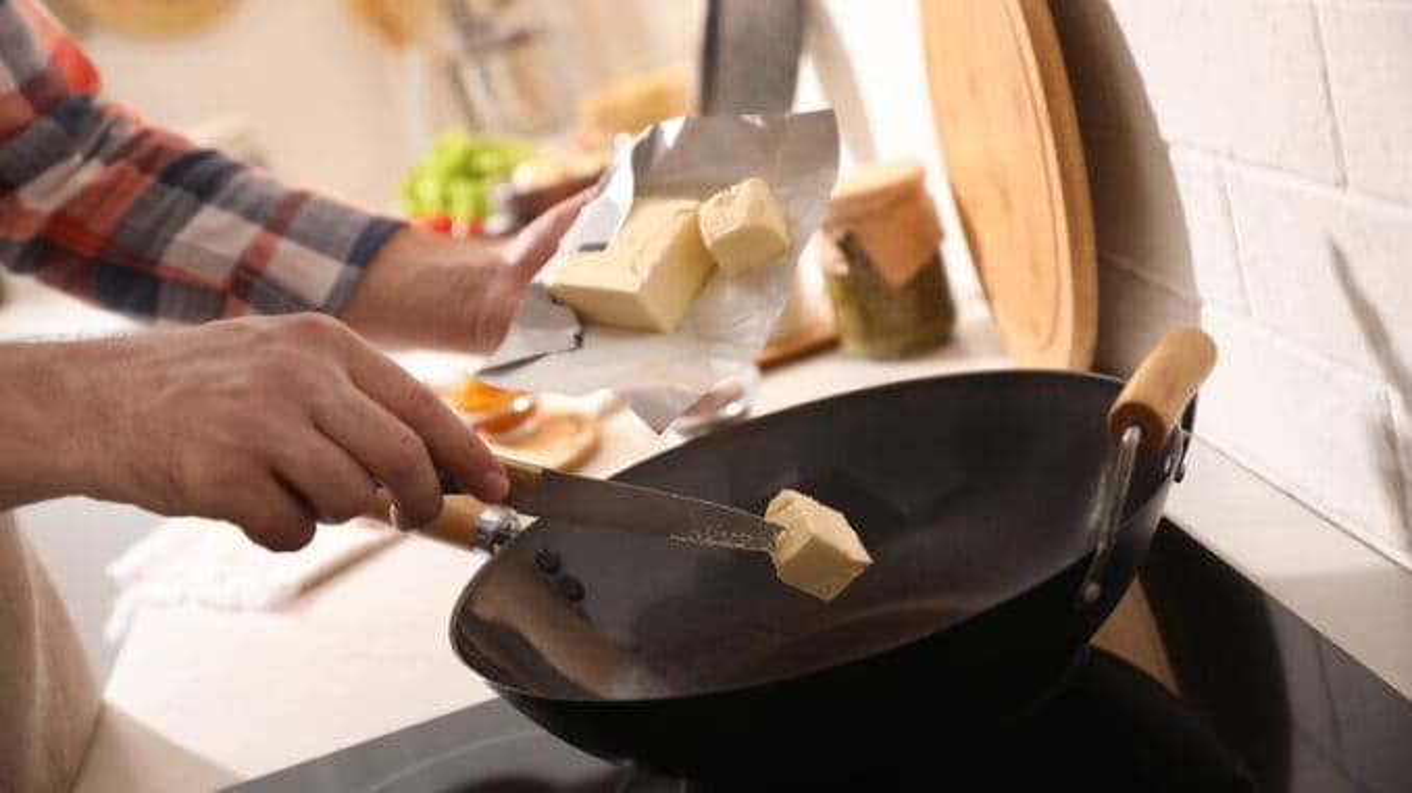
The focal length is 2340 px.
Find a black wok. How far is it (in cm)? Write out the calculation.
Position in the image: (859, 652)
Edges: (490, 683), (1177, 471)
Apparent span = √((1177 - 490)² + (683 - 471)²) = 719 px
Physical span ≈ 33.0 cm
Distance from the camera = focal length · physical span / apparent span = 2340 · 33.0 / 719 = 107.4 cm
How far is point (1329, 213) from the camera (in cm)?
98.9
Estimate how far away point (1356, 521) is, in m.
1.043
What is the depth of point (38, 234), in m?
1.380
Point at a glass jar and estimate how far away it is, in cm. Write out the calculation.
Position in the image: (886, 263)
Edges: (873, 165), (896, 356)
Apparent span = √((896 - 873)² + (356 - 165)²) = 192 px
Physical span ≈ 11.1 cm
Distance from the camera = focal length · physical span / apparent span = 2340 · 11.1 / 192 = 135.3 cm
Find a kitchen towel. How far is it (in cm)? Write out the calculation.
Position in the image: (230, 567)
Edges: (115, 581), (400, 535)
Apparent span = √((400 - 115)² + (581 - 535)²) = 289 px
Physical span ≈ 16.7 cm
Distance from the camera = focal length · physical span / apparent span = 2340 · 16.7 / 289 = 135.2 cm
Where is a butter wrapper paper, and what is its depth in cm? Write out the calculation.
Position in the image: (717, 302)
Edges: (563, 390), (817, 111)
Apparent span = √((817 - 563)² + (390 - 111)²) = 377 px
Physical span ≈ 18.3 cm
Distance from the camera = focal length · physical span / apparent span = 2340 · 18.3 / 377 = 113.6 cm
